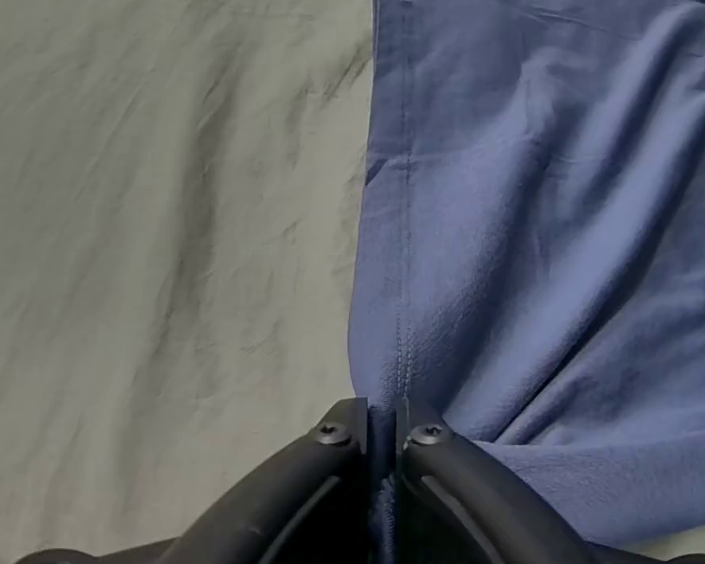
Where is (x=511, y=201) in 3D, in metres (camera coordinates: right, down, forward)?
(0.068, -0.033, 0.185)

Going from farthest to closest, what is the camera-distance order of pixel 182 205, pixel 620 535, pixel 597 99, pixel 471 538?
pixel 597 99 > pixel 182 205 > pixel 620 535 > pixel 471 538

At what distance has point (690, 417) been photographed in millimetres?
148

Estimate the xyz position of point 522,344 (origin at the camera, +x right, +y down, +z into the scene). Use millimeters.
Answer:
(63, 25, 162)

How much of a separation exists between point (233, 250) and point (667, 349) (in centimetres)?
18.9

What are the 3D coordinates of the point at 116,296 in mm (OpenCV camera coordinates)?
(-97, 9, 174)

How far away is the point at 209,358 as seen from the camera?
0.17 metres

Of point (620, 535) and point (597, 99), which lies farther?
point (597, 99)

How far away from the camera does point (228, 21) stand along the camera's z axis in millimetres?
237

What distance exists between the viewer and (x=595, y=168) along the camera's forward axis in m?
0.20

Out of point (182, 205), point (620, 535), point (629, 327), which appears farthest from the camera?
point (182, 205)

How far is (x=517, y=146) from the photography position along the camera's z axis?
200 mm

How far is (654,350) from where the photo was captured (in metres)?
0.16

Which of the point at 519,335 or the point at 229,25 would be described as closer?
the point at 519,335

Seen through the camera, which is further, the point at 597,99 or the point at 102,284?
the point at 597,99

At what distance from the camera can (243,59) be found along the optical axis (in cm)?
22.5

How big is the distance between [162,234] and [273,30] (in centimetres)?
14.0

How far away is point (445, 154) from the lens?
0.659 ft

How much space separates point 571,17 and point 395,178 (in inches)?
7.70

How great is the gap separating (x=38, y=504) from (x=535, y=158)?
0.867ft

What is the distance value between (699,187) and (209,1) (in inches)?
12.63

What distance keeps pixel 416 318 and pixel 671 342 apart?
0.377 ft

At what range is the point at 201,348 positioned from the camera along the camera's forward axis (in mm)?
168
